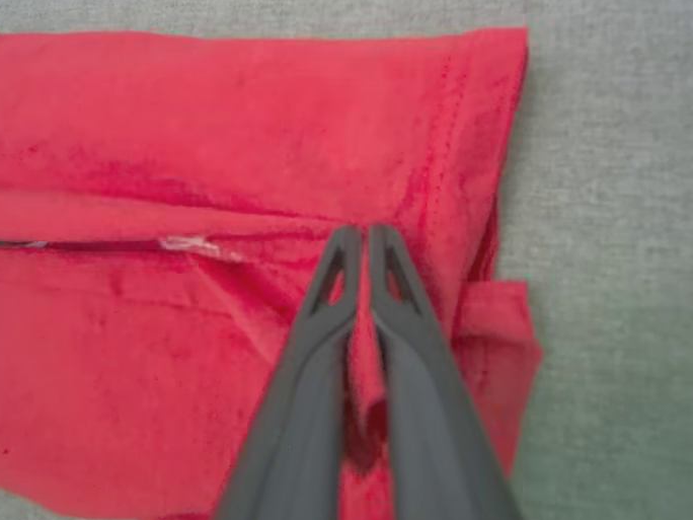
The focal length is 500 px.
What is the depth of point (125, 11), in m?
0.18
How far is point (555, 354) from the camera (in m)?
0.11
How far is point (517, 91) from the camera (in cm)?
12.1
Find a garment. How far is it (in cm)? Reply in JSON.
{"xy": [29, 210], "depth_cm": 15.3}
